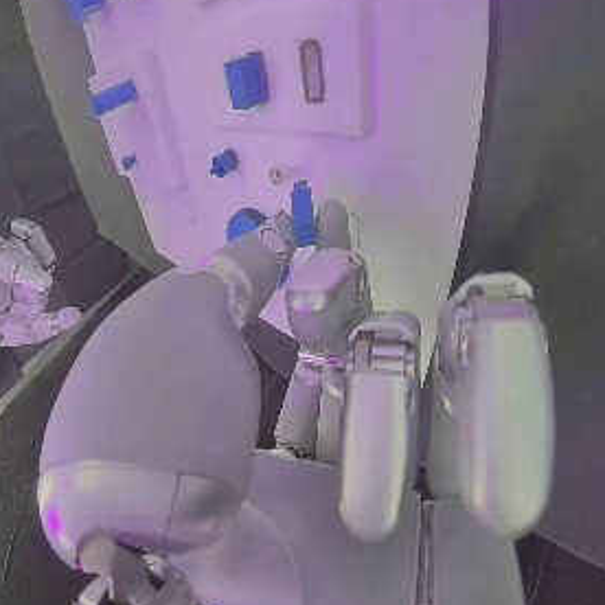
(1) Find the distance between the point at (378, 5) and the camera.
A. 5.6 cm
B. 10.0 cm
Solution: B
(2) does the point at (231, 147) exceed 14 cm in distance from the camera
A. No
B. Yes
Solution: B
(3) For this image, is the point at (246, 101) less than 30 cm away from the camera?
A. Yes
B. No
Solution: A
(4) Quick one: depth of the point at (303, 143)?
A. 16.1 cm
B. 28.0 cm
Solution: A
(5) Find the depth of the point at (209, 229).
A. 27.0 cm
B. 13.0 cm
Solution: A
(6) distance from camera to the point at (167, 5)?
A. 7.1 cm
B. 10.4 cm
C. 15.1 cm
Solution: C
